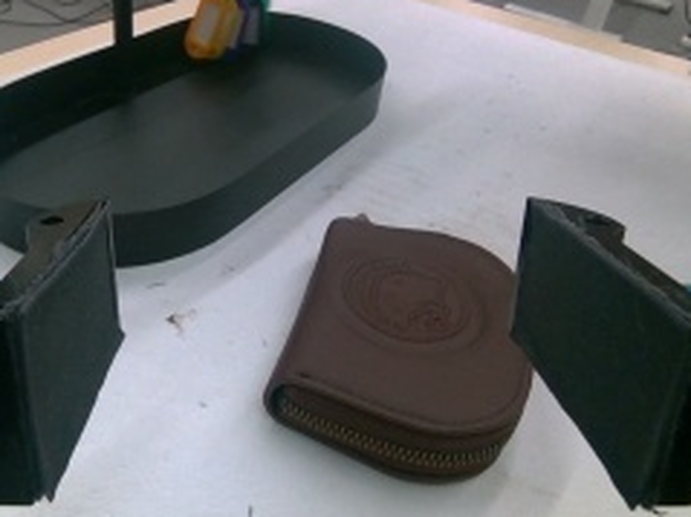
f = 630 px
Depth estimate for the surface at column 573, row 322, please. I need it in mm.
99
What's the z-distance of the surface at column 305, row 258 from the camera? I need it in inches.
11.8
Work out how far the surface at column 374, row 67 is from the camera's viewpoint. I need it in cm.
43.4
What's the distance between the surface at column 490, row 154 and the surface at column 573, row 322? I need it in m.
0.321
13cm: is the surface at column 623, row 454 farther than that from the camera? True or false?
False.
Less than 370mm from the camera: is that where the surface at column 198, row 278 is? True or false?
True.
